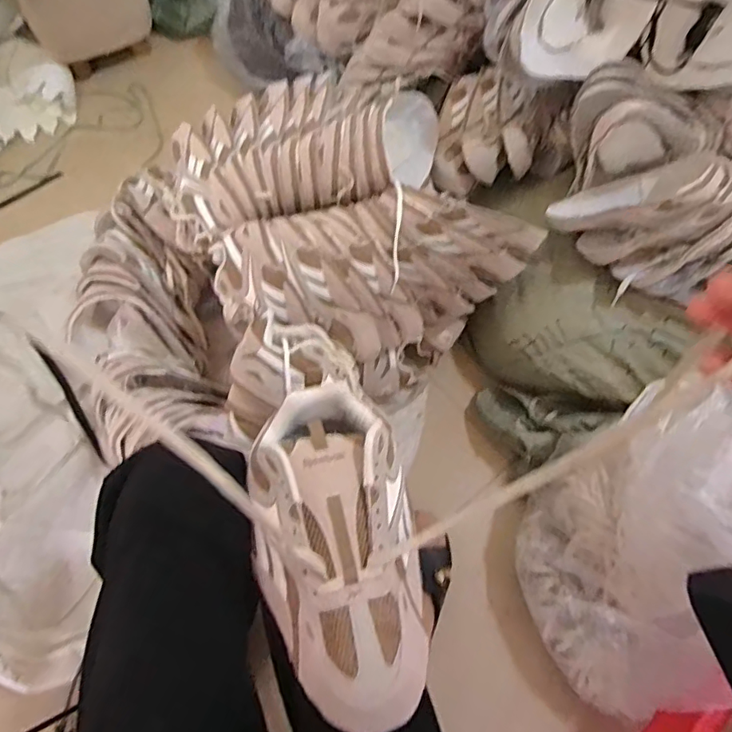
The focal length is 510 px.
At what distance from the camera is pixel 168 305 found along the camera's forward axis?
2.591 feet

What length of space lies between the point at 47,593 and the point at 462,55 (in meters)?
1.165

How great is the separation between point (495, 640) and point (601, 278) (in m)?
0.561

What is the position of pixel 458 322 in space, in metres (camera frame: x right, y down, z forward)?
(0.155, -0.075, 0.863)

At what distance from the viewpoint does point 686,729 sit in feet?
1.917

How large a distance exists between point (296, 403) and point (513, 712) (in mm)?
574

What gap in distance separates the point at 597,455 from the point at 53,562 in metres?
0.782

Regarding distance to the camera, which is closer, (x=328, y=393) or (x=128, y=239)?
(x=328, y=393)

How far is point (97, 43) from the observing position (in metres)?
1.168

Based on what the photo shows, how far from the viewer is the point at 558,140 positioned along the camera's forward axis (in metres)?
0.922

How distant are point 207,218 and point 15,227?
61.4cm

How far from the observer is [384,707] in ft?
1.171

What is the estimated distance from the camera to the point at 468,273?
745 millimetres

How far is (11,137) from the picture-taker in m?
1.099

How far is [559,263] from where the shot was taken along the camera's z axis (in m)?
0.835

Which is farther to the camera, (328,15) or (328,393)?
(328,15)

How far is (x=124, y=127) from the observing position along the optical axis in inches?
45.68

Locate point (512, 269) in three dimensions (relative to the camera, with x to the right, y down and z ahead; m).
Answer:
(0.214, -0.143, 0.754)

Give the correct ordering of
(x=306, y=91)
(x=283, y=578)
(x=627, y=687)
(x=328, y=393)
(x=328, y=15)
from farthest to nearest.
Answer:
1. (x=328, y=15)
2. (x=306, y=91)
3. (x=627, y=687)
4. (x=328, y=393)
5. (x=283, y=578)

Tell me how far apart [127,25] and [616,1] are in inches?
41.97

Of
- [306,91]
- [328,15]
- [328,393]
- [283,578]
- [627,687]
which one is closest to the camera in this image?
[283,578]

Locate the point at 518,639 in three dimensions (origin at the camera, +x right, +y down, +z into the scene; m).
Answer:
(0.215, 0.387, 0.749)
